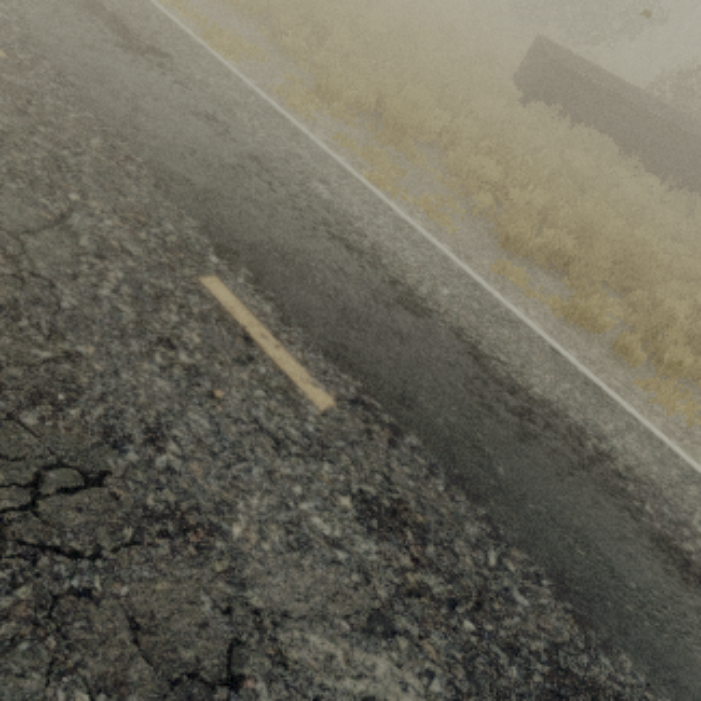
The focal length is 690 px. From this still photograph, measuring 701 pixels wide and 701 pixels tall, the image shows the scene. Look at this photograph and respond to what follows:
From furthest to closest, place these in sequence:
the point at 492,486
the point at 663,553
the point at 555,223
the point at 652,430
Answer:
the point at 555,223 > the point at 652,430 > the point at 663,553 > the point at 492,486

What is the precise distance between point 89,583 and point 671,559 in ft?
14.3

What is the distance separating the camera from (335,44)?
13.6 meters

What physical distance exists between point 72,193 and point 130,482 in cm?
291

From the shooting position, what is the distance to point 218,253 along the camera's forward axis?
5831mm

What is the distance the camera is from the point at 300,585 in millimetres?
3668

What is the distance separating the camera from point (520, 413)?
238 inches

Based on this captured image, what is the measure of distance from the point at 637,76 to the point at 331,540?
29.2 metres

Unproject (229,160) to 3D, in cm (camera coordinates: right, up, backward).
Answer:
(-128, 196, -733)

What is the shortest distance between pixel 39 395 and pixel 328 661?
2.20 metres

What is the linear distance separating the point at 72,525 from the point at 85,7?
7.84 m

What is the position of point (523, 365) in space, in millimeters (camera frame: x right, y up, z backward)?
(1661, -172, -6805)

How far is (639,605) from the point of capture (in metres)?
4.76

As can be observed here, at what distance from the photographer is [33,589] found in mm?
3059

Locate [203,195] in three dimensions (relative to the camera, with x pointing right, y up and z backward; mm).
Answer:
(-1383, 1422, -6493)

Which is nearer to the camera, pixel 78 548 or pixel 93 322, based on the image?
pixel 78 548

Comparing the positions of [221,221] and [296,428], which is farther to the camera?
[221,221]

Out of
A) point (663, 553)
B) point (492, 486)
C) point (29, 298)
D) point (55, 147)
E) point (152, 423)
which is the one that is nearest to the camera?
point (152, 423)

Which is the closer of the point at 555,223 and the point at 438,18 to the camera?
the point at 555,223

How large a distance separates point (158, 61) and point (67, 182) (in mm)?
3670

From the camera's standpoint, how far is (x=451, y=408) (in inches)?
220

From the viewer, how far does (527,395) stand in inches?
250

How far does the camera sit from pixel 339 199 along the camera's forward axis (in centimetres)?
791
